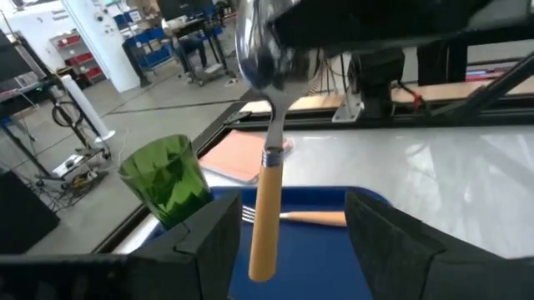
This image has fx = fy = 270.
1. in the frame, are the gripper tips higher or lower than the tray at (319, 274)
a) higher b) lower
a)
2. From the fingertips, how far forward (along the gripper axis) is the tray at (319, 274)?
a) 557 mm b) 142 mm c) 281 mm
b)
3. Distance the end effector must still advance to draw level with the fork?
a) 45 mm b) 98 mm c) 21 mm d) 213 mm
d)
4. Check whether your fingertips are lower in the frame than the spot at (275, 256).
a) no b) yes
a)
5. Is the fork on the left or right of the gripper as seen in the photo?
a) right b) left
a)
